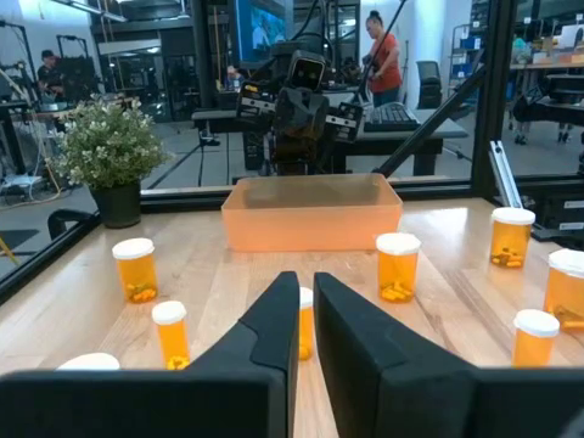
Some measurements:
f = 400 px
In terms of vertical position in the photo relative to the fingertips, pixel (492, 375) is further down.
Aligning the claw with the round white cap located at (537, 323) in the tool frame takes 7.1 inches right and 4.3 inches down.
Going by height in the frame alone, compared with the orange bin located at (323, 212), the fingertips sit lower.
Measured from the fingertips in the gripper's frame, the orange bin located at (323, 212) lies 2.3 inches right, 4.4 inches down and 15.8 inches forward.
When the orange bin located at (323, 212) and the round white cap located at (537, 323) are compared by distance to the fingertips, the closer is the round white cap.
